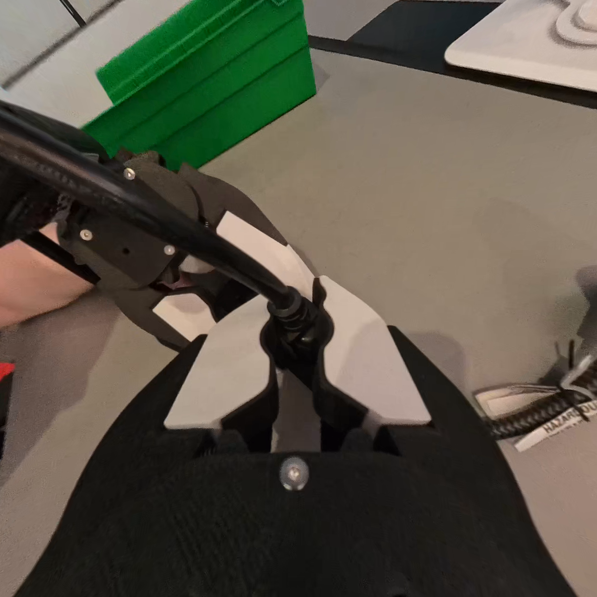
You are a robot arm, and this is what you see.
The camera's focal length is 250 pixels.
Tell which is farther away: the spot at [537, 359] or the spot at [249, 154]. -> the spot at [249, 154]
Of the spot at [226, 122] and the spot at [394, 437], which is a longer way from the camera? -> the spot at [226, 122]
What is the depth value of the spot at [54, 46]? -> 174.9 centimeters
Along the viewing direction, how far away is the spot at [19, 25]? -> 163.1 centimeters
